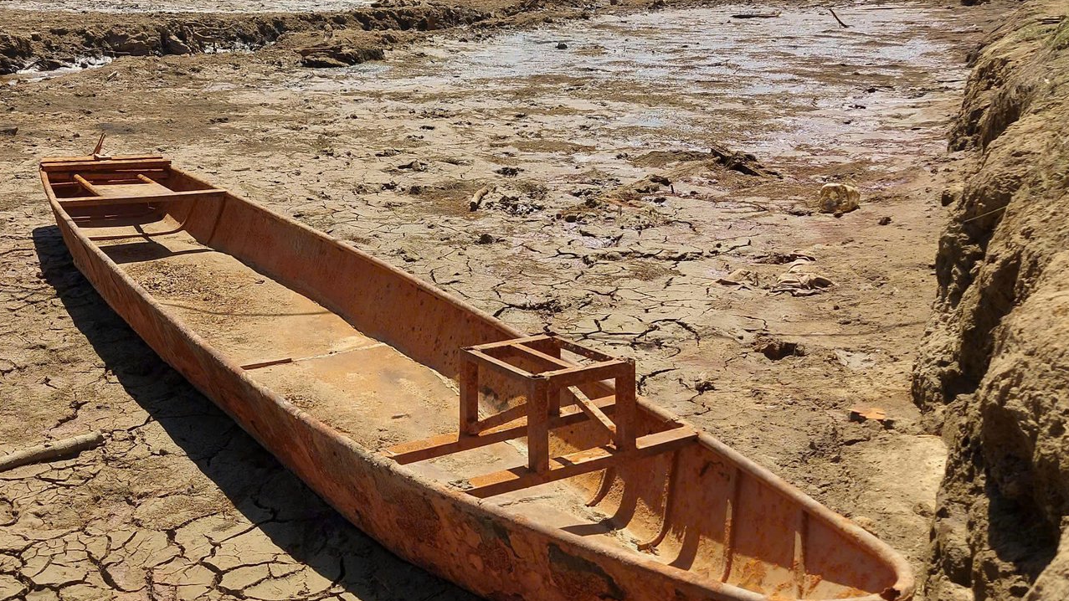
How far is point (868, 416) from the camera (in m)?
4.969
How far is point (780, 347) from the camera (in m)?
5.742
